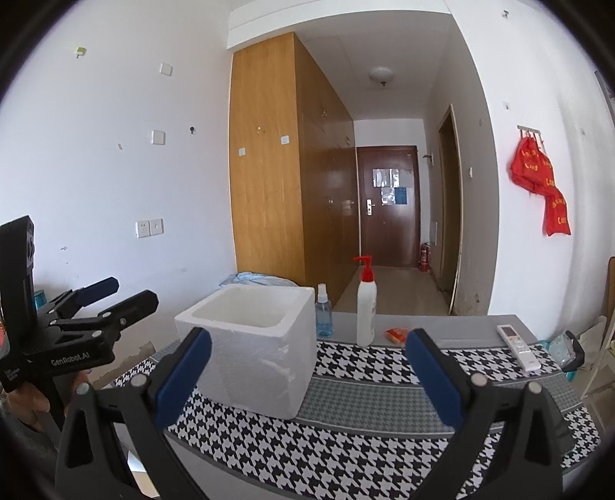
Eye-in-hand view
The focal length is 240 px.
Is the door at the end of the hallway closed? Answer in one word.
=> Yes
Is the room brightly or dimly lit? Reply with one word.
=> Brightly
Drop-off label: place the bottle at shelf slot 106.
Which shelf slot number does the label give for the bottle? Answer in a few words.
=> Shelf slot 106
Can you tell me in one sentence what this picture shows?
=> A wide-angle view shows a table with a black-and-white patterned covering, holding a white tub, bottles and a few small items, with gripper parts at the edges and a hallway leading to a brown door behind.
Could you estimate how far the surface at (337, 457) is from the camera? Use feet.
=> Around 0.7 ft
depth of the surface at (276, 164)
Use feet.
=> Around 5.0 ft
